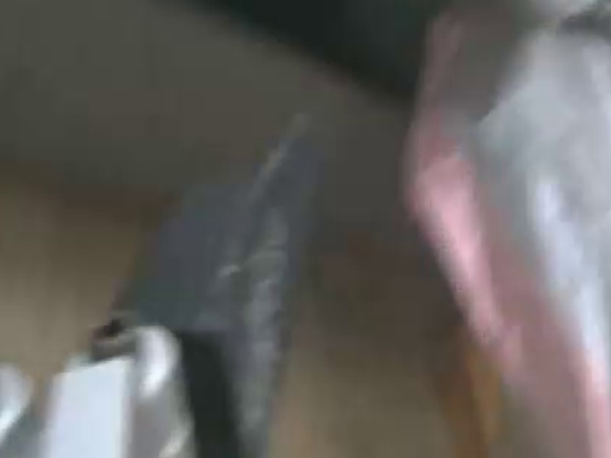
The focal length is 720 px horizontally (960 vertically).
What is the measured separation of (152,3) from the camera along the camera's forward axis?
52.9 cm

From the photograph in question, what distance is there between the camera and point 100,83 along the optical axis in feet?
1.92

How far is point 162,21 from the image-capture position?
54.1 cm

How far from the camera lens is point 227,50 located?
1.814 feet

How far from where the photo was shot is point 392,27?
1.749 feet

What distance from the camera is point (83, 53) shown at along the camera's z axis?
0.57 metres

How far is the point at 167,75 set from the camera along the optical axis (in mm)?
575
